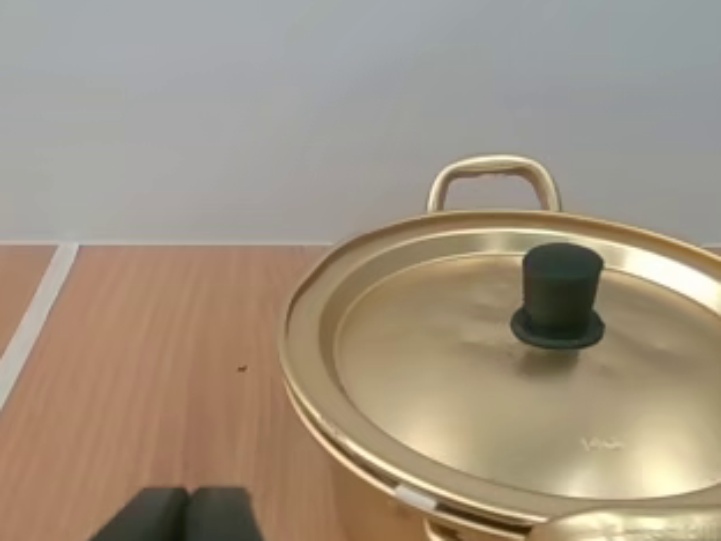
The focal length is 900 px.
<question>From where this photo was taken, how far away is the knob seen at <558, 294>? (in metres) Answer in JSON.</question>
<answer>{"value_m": 0.268}</answer>
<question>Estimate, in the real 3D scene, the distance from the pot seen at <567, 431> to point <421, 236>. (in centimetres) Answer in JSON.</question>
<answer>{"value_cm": 11.4}</answer>
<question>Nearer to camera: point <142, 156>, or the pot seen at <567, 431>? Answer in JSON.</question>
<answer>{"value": "pot seen at <567, 431>"}</answer>
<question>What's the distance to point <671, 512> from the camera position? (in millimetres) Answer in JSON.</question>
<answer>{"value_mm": 191}</answer>
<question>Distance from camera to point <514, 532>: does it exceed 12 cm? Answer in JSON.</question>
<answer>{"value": true}</answer>
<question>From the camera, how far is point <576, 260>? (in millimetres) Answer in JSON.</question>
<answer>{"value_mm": 273}</answer>
